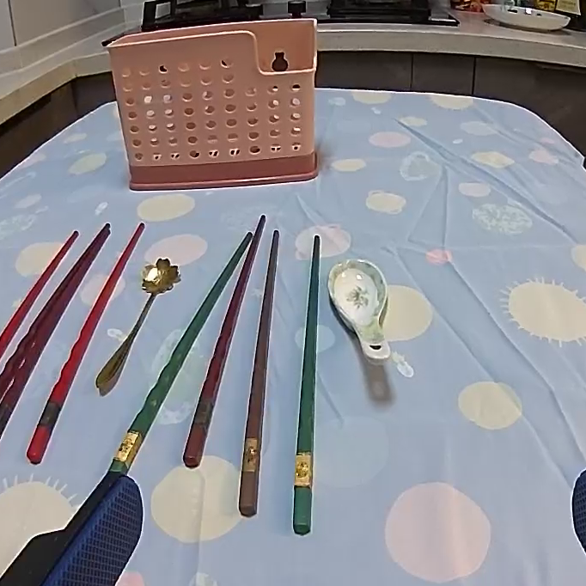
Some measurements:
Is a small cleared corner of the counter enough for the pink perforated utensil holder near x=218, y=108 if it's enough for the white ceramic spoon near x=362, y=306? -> no
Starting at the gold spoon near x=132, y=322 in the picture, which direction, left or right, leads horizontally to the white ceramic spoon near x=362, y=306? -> right
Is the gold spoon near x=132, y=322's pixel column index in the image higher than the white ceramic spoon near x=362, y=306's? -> no
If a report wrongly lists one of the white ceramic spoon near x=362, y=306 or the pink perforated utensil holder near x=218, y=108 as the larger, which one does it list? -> the white ceramic spoon
